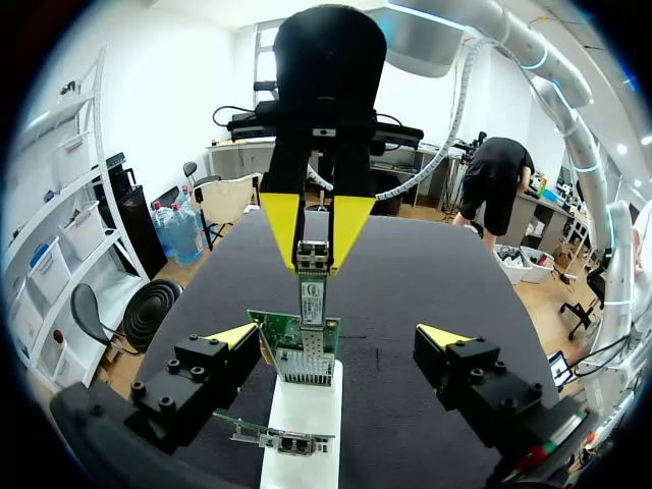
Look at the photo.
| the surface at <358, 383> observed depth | 9.0 inches |
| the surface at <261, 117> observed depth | 4.9 inches |
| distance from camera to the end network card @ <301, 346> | 6.2 inches |
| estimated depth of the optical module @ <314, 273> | 4.8 inches |
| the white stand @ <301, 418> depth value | 7.1 inches |
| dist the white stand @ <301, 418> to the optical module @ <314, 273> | 7.3 inches |
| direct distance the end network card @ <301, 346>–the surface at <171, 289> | 28.5 inches |
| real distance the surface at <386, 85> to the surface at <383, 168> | 45.5 inches |
